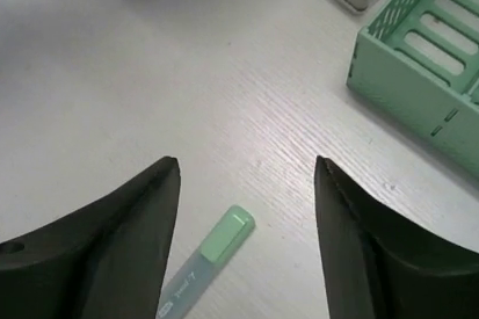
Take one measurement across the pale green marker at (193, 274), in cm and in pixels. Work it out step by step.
Actual span ≈ 2.4 cm
Endpoints: (183, 266), (207, 286)
Span in pixels = √((207 - 183)² + (286 - 266)²) = 31 px
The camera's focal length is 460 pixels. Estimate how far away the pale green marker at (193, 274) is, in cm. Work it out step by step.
Depth = focal length × actual span / span in pixels = 460 × 2.4 / 31 = 35.6 cm
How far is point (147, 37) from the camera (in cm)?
42.2
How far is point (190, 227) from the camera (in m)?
0.362
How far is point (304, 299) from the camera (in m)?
0.339
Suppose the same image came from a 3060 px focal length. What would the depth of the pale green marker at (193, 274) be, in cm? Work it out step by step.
Depth = focal length × actual span / span in pixels = 3060 × 2.4 / 31 = 236.9 cm
